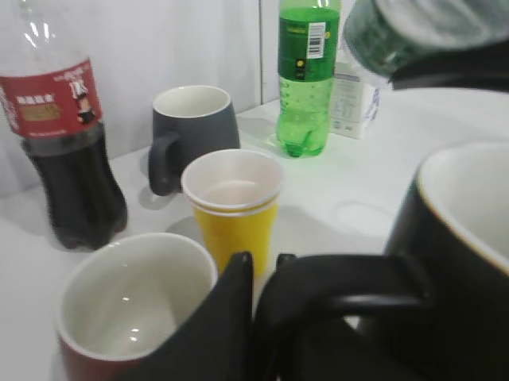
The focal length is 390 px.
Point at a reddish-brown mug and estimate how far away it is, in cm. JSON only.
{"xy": [128, 309], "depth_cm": 24.3}
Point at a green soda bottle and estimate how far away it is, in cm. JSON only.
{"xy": [307, 71], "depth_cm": 39.5}
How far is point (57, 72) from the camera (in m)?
0.25
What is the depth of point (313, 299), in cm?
6.7
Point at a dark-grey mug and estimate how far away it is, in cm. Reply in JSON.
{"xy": [195, 128], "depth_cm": 36.1}
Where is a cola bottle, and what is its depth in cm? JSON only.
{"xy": [64, 143], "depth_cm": 27.7}
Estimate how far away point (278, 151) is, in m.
0.47
